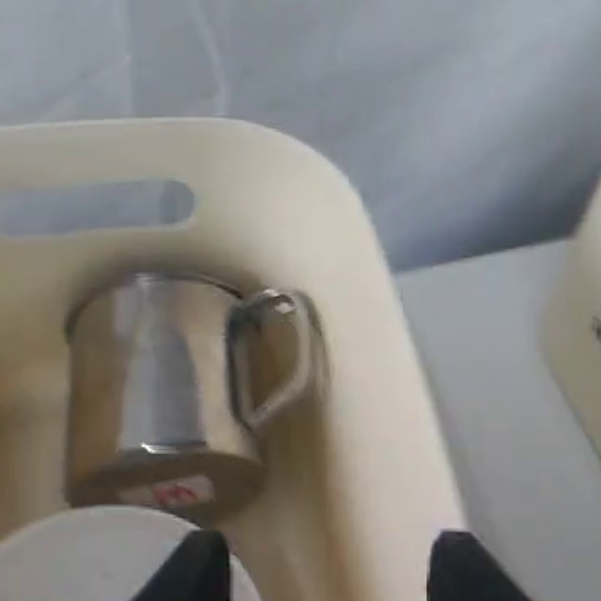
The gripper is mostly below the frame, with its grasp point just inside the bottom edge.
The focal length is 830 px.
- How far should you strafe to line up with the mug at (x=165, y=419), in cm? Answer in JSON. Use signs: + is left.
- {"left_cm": 5.8}
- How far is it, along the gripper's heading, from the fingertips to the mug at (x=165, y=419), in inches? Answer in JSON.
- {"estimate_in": 7.1}
